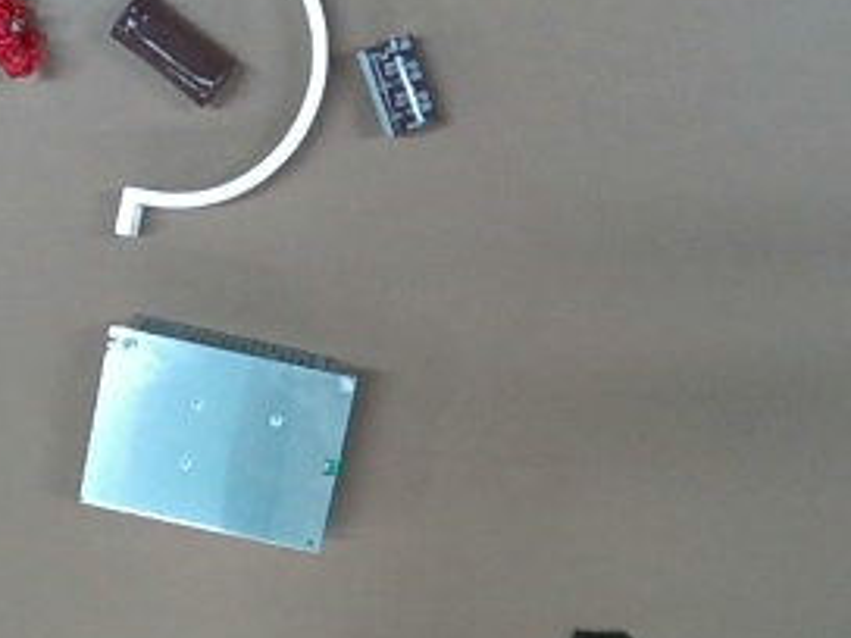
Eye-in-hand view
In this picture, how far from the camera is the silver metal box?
It's about 0.633 m away.
